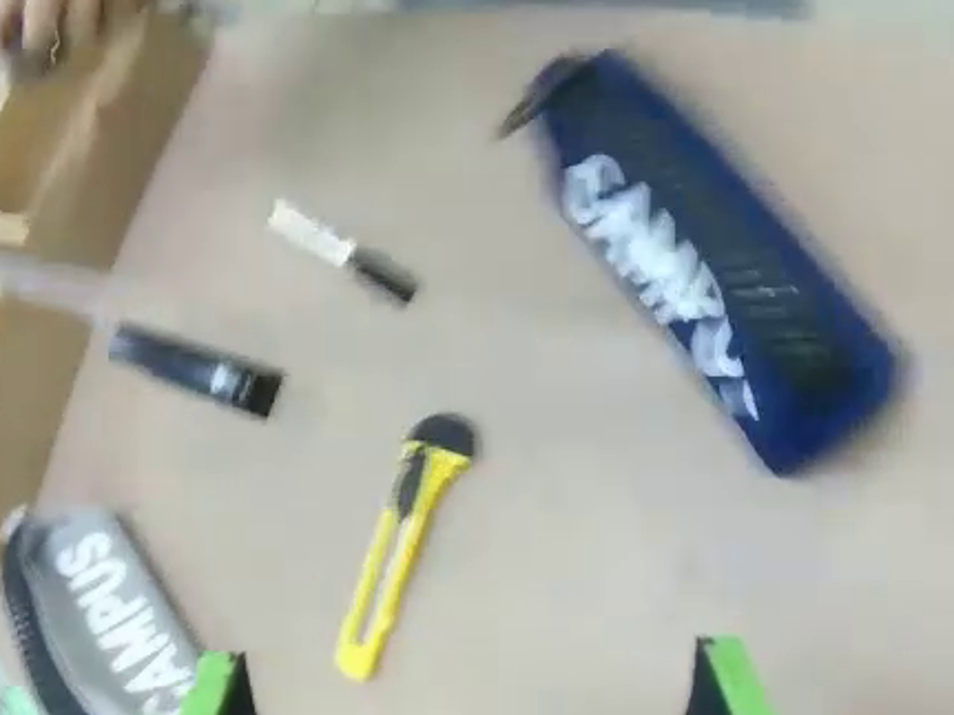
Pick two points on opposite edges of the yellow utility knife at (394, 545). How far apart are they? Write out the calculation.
Actual size ~ 14.7 cm
Endpoints: (339, 668), (455, 414)
Size in pixels = sqrt((455 - 339)**2 + (668 - 414)**2) = 279 px
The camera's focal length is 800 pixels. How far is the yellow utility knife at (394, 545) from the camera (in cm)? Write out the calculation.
Depth = focal length * actual size / size in pixels = 800 * 14.7 / 279 = 42.2 cm
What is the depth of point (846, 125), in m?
0.345
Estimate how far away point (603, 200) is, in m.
0.345
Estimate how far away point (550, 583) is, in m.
0.371
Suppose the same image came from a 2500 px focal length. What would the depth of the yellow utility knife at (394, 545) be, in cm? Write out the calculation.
Depth = focal length * actual size / size in pixels = 2500 * 14.7 / 279 = 131.7 cm
